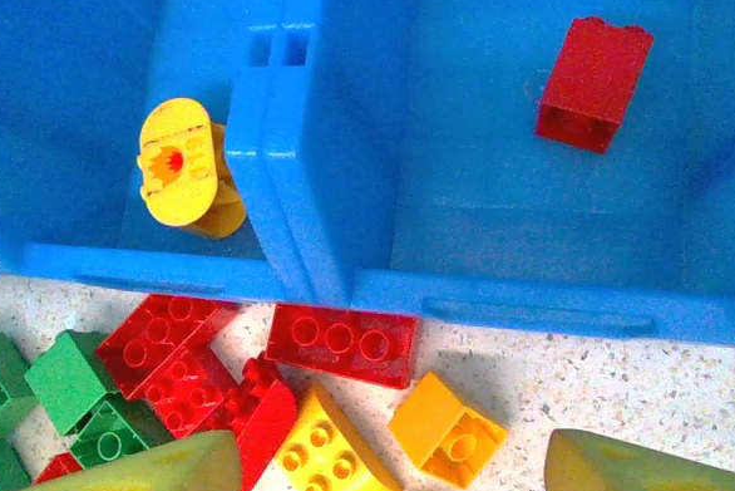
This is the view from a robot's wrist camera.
Would a robot that believes the yellow lego at column 445, row 437 is further left than the green lego at column 8, row 397 in this view be mistaken?
Answer: yes
Suppose each object is pasted where the other one was. Is the smooth yellow block at column 327, row 462 now to the right or left of the yellow lego at column 445, row 437?
Answer: right
Which side of the smooth yellow block at column 327, row 462 needs a block so the green lego at column 8, row 397 can't slide sideways into it, left or right, from the camera's view?
Answer: left
